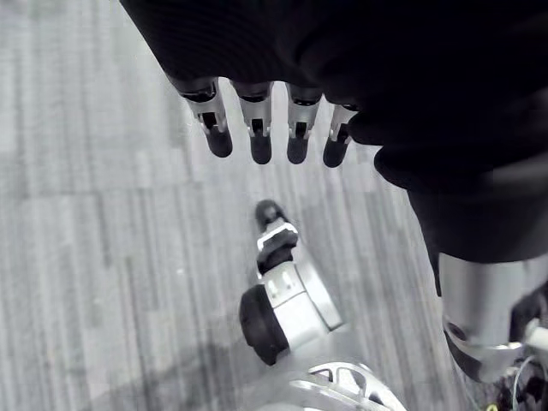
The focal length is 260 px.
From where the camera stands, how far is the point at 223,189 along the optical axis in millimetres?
595

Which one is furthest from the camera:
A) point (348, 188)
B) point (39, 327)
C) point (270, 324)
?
point (348, 188)

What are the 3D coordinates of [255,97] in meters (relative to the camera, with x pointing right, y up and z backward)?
(-0.013, 0.060, -0.135)

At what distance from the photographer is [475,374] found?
0.172 m

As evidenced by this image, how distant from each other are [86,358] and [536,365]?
1092 millimetres

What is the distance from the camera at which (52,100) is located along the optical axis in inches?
20.26

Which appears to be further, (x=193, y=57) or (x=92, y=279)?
(x=92, y=279)

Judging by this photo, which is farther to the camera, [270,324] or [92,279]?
[92,279]

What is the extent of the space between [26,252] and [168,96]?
16.17 inches

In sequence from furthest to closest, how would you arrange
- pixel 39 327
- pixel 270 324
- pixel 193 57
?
pixel 39 327 → pixel 270 324 → pixel 193 57

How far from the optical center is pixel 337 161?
0.185 metres

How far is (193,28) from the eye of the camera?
0.231 feet

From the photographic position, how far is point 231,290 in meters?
0.573

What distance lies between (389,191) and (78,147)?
73.4 cm

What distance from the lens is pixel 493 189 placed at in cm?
6.8

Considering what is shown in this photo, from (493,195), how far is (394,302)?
2.276ft

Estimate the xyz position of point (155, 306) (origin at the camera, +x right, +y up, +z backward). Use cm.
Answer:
(-25.7, -18.8, -53.1)

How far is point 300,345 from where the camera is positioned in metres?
0.267

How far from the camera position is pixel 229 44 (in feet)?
0.242

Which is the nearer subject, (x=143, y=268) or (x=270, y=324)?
(x=270, y=324)

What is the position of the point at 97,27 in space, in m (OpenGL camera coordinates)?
(-0.394, 0.397, -0.552)

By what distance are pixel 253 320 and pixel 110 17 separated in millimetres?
700

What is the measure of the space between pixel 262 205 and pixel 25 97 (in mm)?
511
